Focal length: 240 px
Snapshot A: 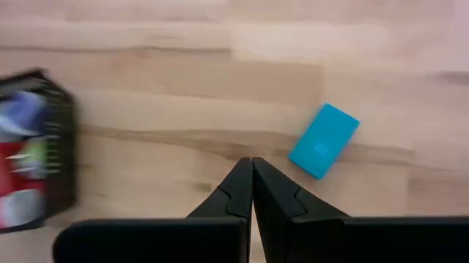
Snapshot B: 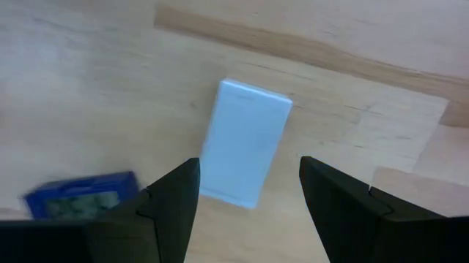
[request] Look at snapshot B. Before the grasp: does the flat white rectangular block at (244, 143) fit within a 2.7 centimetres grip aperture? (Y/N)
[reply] N
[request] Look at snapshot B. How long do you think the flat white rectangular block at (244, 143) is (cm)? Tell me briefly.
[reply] About 6.6 centimetres.
